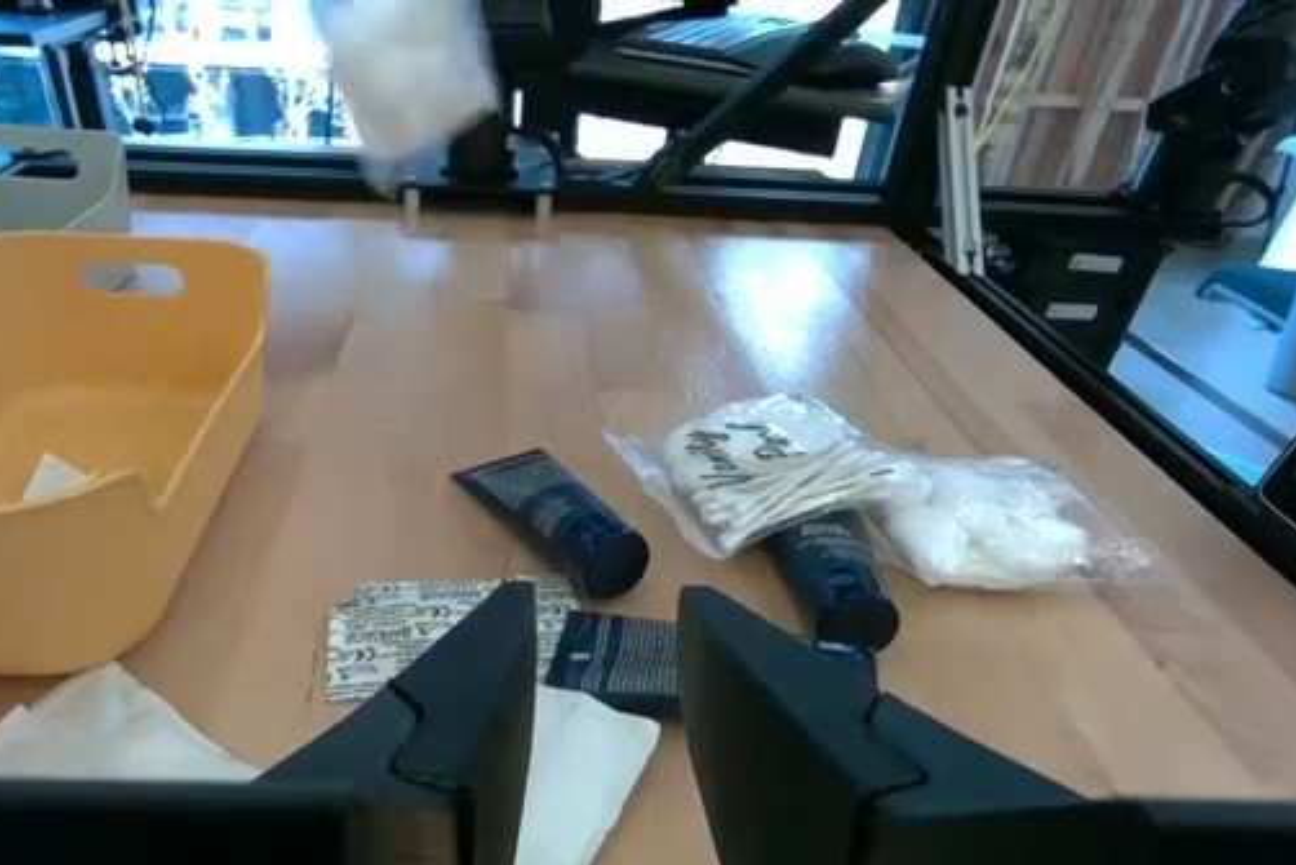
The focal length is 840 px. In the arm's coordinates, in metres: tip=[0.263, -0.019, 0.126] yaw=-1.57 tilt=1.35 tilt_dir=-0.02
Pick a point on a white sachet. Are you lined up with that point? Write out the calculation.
White sachet: at (571, 778)
Spot straight below the gripper: below the image
Offset right in the image ≈ 0.013 m
Offset up in the image ≈ 0.076 m
Image right, in the arm's axes = (cos(yaw), sin(yaw)) = (cos(-1.57), sin(-1.57)) = (0.001, -1.000)
Image up, in the arm's axes = (-sin(yaw), cos(yaw)) = (1.000, 0.001)
Move = offset right × image right + offset up × image up = 0.013 × (0.001, -1.000) + 0.076 × (1.000, 0.001) = (0.076, -0.013) m
New position = tip + move = (0.263, -0.019) + (0.076, -0.013) = (0.339, -0.032) m
Length of the move = √(0.076² + (-0.013)²) = 0.077 m
Lined up (within 0.02 m)? 0.077 ≥ 0.02, so no
